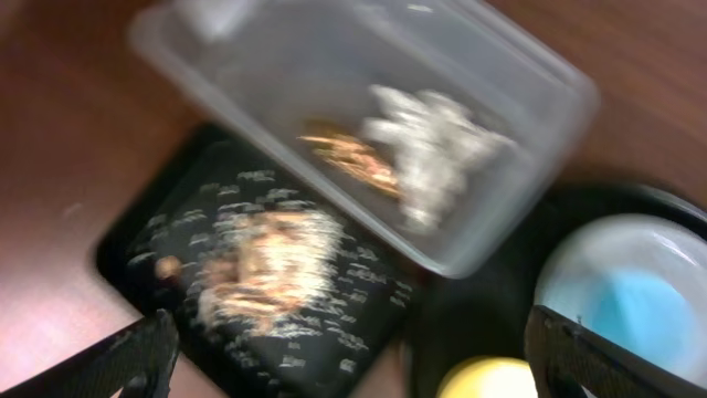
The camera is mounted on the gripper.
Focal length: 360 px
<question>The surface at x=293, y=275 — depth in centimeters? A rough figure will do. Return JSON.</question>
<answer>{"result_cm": 35}</answer>
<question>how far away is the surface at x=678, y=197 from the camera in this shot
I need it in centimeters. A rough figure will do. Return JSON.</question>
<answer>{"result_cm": 34}</answer>
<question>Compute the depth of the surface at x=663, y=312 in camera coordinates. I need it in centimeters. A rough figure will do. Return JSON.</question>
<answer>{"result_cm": 32}</answer>
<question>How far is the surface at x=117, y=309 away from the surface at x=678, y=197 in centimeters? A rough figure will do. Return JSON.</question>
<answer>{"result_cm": 57}</answer>
